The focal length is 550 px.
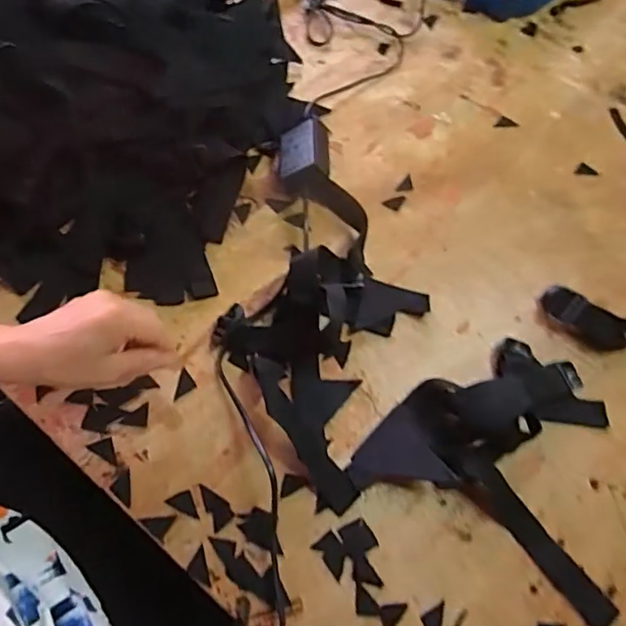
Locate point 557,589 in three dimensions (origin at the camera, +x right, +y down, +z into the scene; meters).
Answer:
(0.186, 0.214, 0.467)

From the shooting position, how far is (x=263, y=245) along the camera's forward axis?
539mm

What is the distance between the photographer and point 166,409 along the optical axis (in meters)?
0.47

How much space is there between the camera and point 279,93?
587 mm

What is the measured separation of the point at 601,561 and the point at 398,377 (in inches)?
8.27

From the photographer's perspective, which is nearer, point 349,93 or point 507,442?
point 507,442

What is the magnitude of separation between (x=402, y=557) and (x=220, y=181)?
0.38 m

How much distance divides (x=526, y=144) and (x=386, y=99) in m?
0.17

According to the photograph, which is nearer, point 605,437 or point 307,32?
point 605,437

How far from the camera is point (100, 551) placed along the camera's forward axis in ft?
2.07

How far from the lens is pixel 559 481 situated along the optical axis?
19.98 inches

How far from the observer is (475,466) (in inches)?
18.77

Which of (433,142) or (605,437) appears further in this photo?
(433,142)

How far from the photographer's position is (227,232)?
54.1cm

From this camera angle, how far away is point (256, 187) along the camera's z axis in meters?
0.58

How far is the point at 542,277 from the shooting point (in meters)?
0.59

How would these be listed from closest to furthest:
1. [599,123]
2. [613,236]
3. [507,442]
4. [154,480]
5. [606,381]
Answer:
[154,480] → [507,442] → [606,381] → [613,236] → [599,123]

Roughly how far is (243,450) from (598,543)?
0.30m

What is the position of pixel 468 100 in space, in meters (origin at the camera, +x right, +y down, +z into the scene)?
(0.180, -0.255, 0.685)

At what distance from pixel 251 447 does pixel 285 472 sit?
0.114 ft

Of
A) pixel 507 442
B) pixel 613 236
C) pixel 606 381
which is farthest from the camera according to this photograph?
pixel 613 236

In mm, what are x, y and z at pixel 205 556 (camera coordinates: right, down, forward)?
(-86, 189, 430)

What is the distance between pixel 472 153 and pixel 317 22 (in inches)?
10.13
